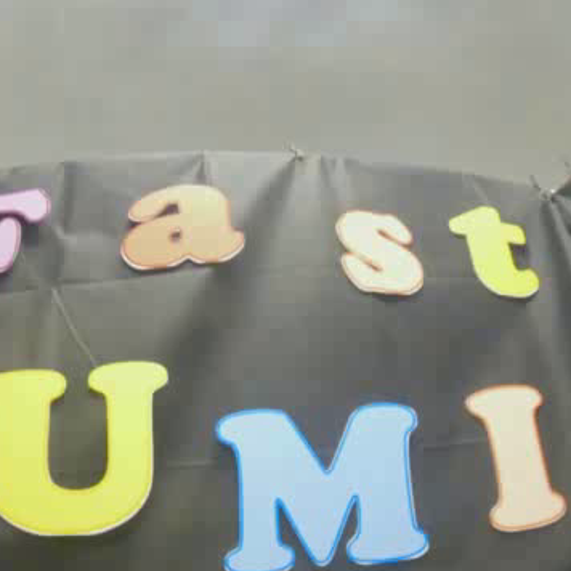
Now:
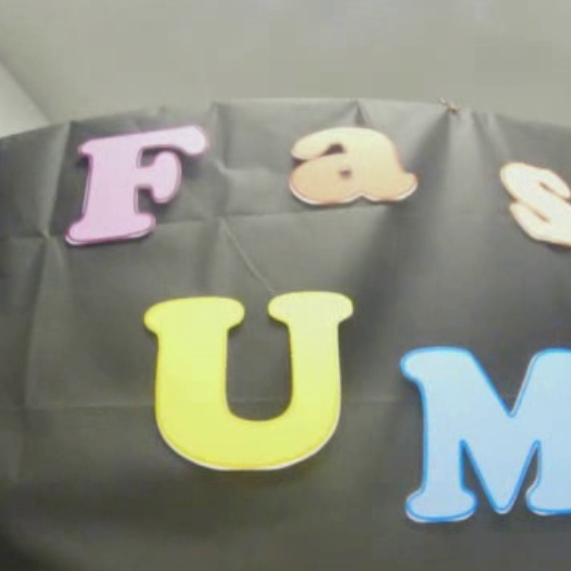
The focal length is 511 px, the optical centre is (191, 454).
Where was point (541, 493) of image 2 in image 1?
[362, 544]
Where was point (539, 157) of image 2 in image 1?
[384, 202]
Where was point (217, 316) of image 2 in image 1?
[40, 389]
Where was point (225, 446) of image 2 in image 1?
[48, 514]
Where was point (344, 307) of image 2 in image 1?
[159, 376]
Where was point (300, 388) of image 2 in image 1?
[116, 458]
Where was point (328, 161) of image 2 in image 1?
[161, 222]
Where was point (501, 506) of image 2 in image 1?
[320, 558]
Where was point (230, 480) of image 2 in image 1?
[57, 543]
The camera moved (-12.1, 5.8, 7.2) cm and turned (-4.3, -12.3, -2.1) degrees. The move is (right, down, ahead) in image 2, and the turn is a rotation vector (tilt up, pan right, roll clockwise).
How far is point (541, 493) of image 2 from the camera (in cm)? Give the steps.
Match in image 1: (362, 544)
Lens distortion: too large to triangulate
Depth by eye: about 73.3 cm
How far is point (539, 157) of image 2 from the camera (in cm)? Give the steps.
Match in image 1: (384, 202)
Lens distortion: too large to triangulate
Depth by eye: about 80.6 cm
